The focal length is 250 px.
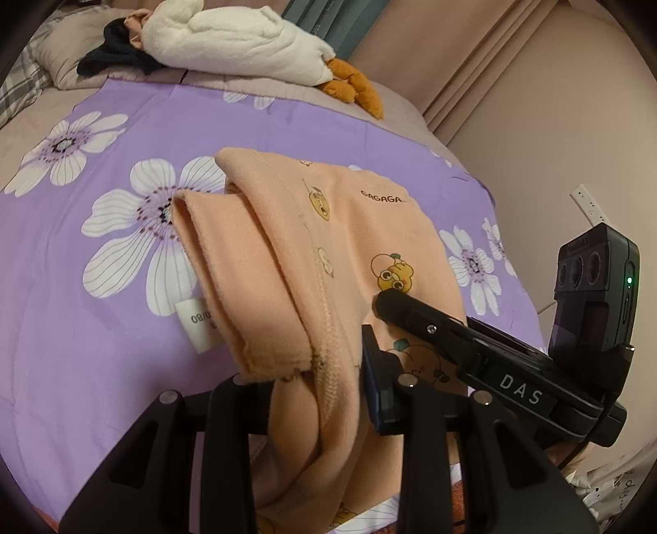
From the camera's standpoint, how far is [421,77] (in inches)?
41.87

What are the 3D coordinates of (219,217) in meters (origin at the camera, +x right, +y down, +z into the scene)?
(-0.035, -0.017, 0.075)

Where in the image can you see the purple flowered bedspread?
(82, 312)

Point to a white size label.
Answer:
[197,325]

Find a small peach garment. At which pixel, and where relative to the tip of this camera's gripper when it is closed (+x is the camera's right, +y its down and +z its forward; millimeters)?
[312, 263], offset (-5, -37, -46)

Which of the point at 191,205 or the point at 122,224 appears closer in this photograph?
the point at 191,205

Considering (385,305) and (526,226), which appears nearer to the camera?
(385,305)

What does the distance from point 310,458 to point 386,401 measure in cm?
3.2

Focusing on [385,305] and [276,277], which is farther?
[385,305]

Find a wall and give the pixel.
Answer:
[554,123]

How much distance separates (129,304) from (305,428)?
0.200 metres

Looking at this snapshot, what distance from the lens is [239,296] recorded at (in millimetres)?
70

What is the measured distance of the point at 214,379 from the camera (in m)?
0.177

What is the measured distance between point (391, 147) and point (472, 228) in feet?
1.096

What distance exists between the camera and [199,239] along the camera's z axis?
7.1 cm

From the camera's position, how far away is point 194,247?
0.247ft

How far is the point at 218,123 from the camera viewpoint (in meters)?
0.391

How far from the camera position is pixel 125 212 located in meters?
0.214

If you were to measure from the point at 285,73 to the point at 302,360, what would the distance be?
2.202 ft

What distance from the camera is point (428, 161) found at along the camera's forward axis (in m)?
0.640

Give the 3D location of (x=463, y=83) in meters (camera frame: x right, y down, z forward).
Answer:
(0.805, -1.115, 1.047)
